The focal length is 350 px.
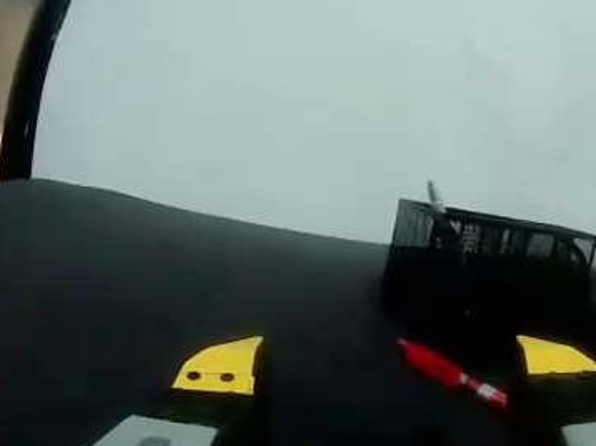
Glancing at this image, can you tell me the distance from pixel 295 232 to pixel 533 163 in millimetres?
530

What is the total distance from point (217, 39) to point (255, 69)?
0.090 m

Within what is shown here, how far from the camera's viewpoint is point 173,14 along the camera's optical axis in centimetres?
52.1

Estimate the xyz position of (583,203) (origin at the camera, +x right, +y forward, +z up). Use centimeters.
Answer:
(70.3, 67.3, 3.3)

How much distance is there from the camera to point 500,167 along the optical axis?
24.81 inches

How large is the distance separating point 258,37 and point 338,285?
0.433m

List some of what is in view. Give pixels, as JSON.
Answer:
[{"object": "holder", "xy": [505, 262]}, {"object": "worktop", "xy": [49, 287]}]

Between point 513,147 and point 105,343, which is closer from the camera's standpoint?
point 105,343

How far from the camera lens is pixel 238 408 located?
0.082 m

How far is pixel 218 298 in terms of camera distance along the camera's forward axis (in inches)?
10.83

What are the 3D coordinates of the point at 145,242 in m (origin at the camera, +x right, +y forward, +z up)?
(-0.173, 0.372, -0.024)

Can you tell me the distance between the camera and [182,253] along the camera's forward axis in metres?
0.367

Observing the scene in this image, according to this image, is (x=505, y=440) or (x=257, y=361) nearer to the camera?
(x=257, y=361)

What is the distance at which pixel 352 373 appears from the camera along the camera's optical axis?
0.195 meters

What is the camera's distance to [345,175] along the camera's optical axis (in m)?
0.604

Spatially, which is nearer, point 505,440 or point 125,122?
point 505,440

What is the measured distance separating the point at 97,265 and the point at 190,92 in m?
0.376

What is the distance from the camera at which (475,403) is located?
16.3 cm
